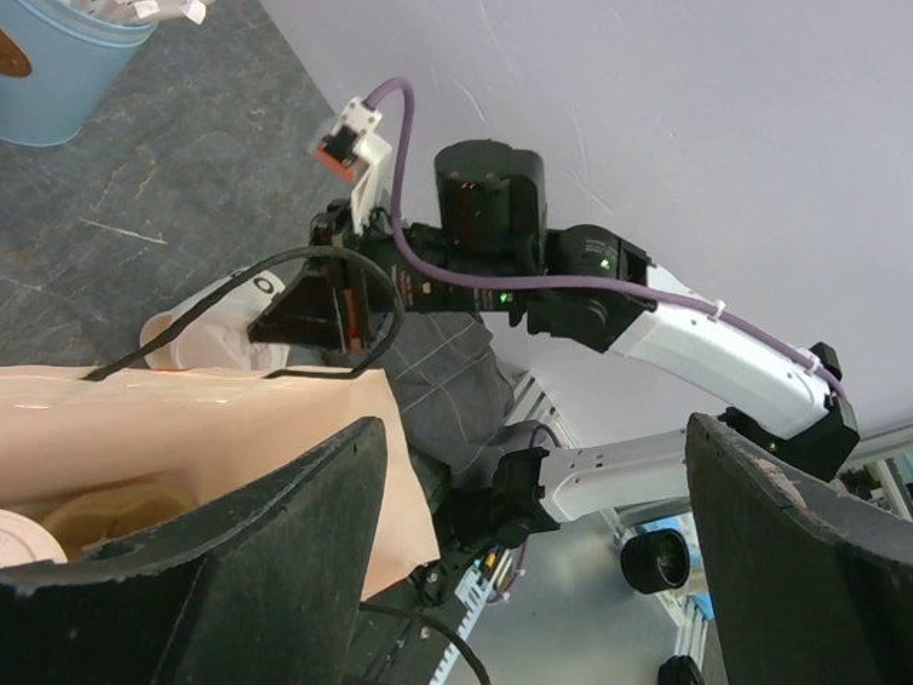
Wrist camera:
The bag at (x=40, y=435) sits 28.1 centimeters from the camera.
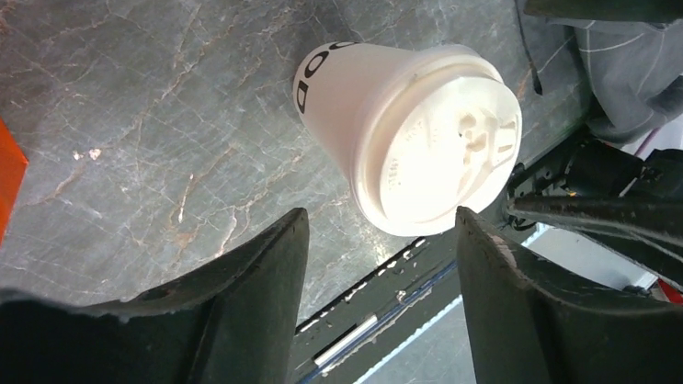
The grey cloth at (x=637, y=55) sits 34.2 centimeters from the camera.
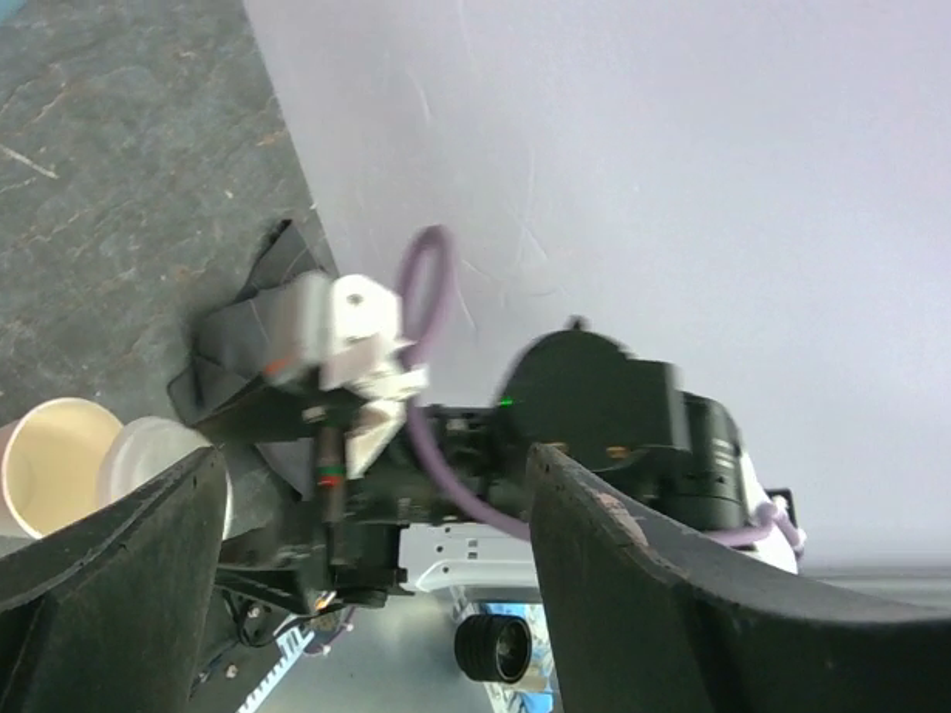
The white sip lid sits 36.2 centimeters from the camera.
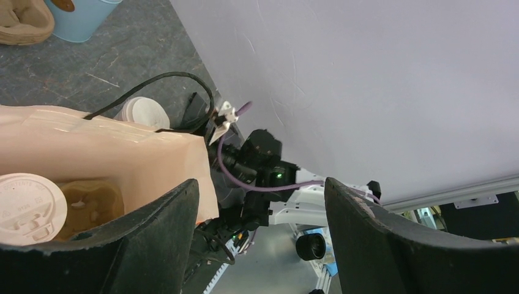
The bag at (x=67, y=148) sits 30.7 centimeters from the camera.
